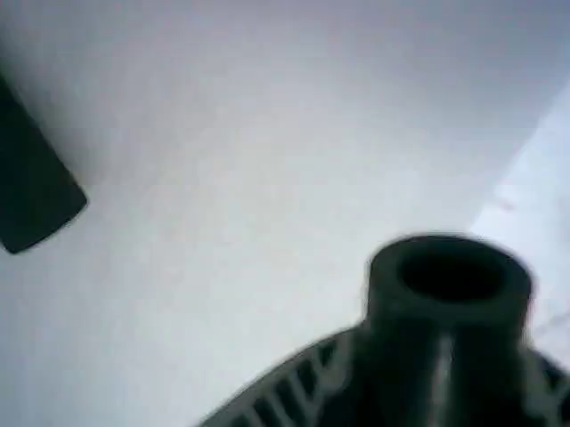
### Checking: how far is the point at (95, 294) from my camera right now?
Approx. 167 mm.

